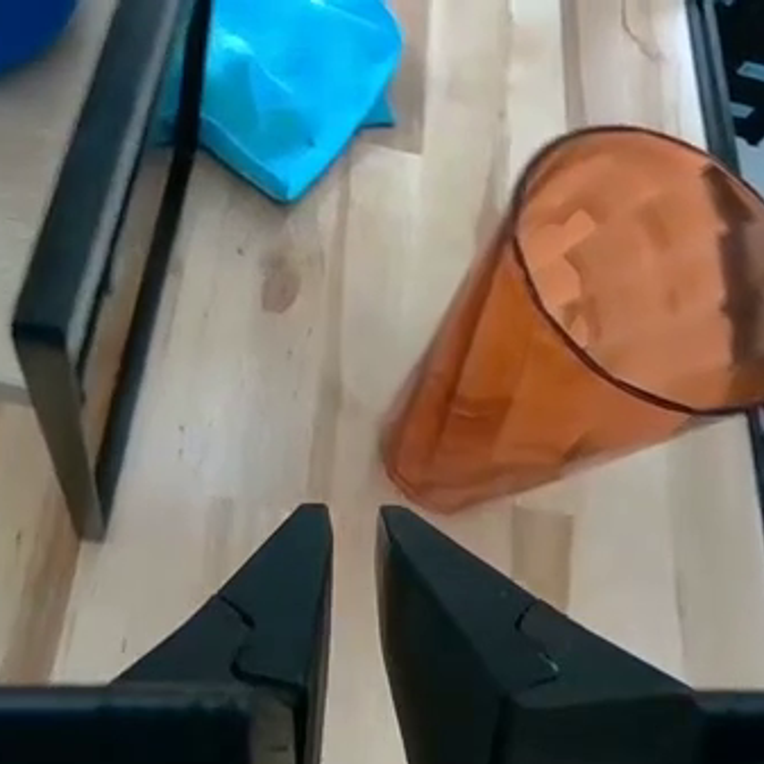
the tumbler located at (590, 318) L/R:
right
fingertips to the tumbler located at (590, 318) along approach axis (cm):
16.3
